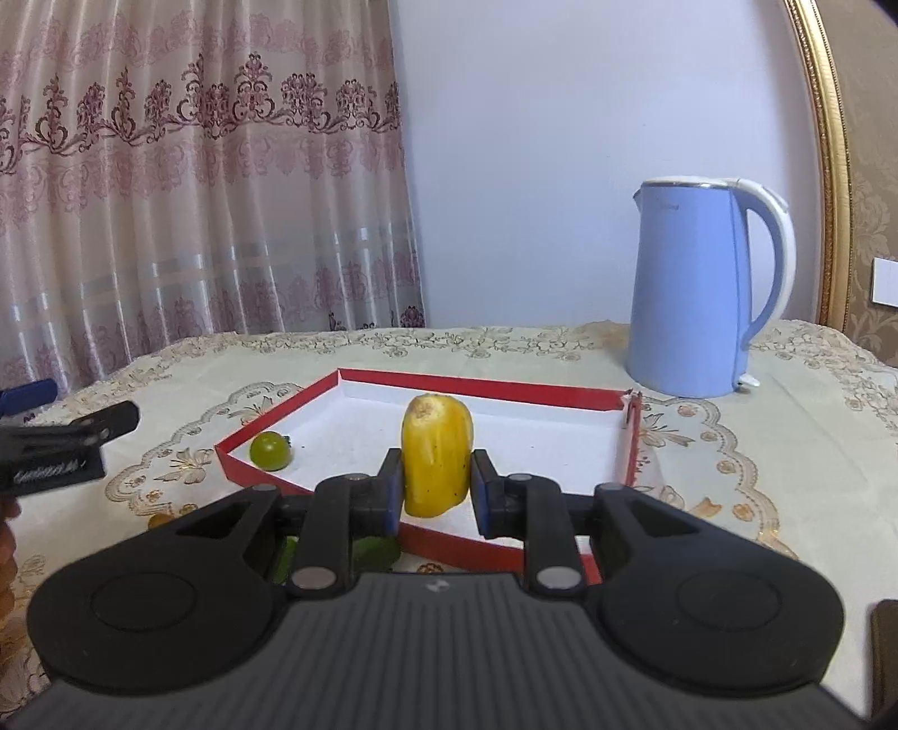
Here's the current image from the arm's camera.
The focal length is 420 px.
Operator: Which way, right or left in the image, would the yellow pepper-like fruit near (438, 429) be shoved if the blue electric kettle were pushed straight into it?
Robot: left
Operator: Sorting items by how far they are from the camera, farthest first, does the green lime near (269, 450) come after the yellow pepper-like fruit near (438, 429)?
Robot: no
Operator: From this camera angle, which side of the yellow pepper-like fruit near (438, 429) should you search to find the green lime: right or left?
Robot: left
Operator: Suppose a straight sweep across the picture passes the green lime and then the blue electric kettle. Does it end on the right or left side?
Robot: right
Operator: Leaving out the nearer of the yellow pepper-like fruit near (438, 429) and the green lime to the camera, is the green lime the one left?
Robot: yes
